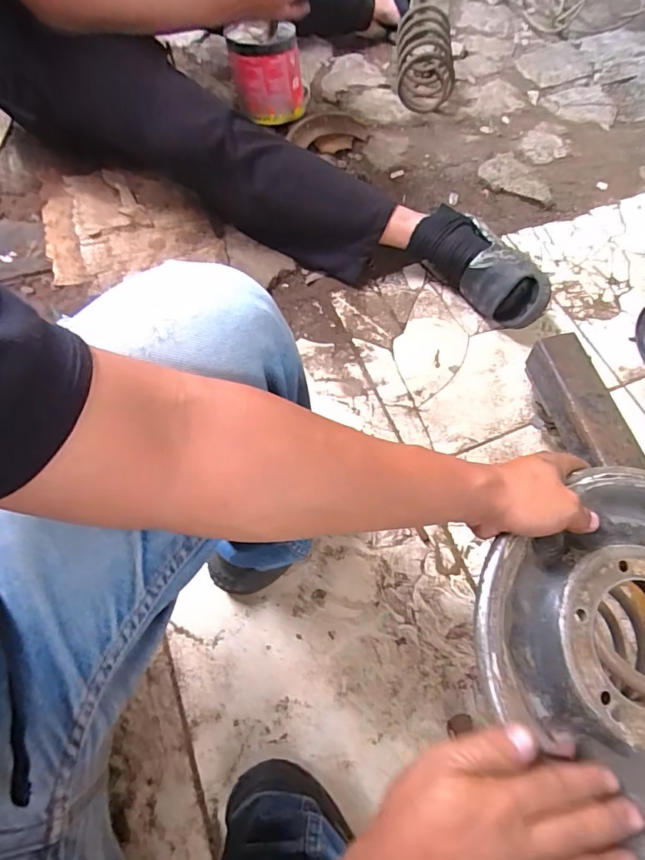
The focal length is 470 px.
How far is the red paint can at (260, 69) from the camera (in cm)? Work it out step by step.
Edge pixels: (258, 24), (275, 128)
Actual size: about 23.6 cm
Size in pixels = sqrt((275 - 258)^2 + (128 - 24)^2) = 105 px
Distance from the camera = focal length * actual size / size in pixels = 470 * 23.6 / 105 = 105.6 cm
